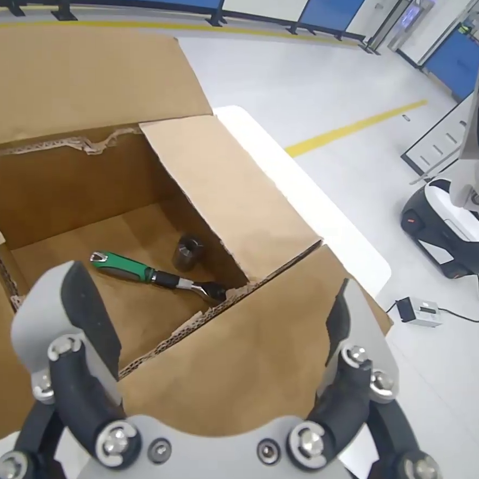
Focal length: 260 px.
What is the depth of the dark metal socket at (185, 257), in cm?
39.7
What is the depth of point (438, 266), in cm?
178.0
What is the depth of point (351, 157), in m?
2.116
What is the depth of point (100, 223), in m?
0.397
